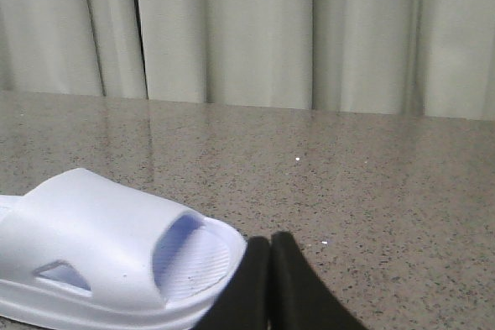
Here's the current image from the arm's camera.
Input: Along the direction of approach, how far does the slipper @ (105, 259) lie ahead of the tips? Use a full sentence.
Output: Only counting the approach direction, the slipper @ (105, 259) is forward of the fingertip plane by 3.0 in.
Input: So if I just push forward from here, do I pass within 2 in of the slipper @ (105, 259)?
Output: no
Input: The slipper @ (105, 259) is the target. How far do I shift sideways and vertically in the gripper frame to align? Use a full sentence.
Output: The in-plane displacement from the gripper axis to the slipper @ (105, 259) amounts to 3.3 in left and 2.0 in down.
